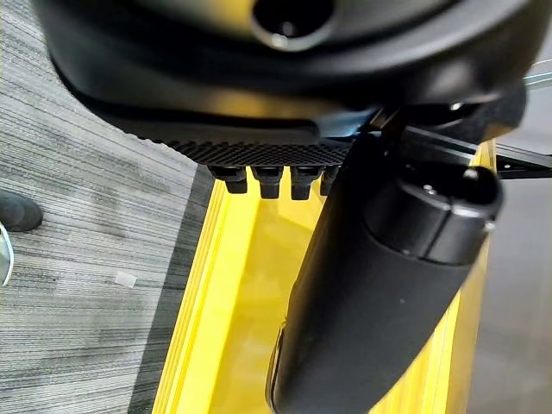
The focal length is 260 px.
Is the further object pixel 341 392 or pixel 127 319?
pixel 127 319

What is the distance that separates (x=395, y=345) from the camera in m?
0.07

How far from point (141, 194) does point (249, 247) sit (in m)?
0.25

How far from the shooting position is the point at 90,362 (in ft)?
1.63

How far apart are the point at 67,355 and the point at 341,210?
0.63m

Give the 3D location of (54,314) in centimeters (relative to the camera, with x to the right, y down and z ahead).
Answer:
(-40.5, 17.2, 45.5)

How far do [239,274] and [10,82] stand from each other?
0.48m

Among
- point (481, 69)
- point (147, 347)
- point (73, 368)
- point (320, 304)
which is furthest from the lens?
point (147, 347)

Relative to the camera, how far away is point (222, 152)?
81mm

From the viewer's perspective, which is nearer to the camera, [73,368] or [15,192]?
[15,192]

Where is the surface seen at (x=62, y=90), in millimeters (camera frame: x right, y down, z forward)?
(-384, -211, 446)

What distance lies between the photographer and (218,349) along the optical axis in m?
0.50

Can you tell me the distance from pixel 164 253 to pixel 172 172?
7.00 inches

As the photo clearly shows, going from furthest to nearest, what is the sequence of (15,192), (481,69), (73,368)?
(73,368) → (15,192) → (481,69)

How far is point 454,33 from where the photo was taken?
0.121 feet

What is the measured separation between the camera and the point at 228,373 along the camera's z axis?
0.51 m

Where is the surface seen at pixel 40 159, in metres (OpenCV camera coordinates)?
(-0.405, -0.091, 0.428)

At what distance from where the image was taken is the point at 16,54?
39.8 centimetres

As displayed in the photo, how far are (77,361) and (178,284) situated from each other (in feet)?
0.71

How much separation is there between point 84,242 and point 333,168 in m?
0.53

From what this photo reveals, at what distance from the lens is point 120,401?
0.54 meters

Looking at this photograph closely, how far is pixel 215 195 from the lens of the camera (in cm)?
52.1
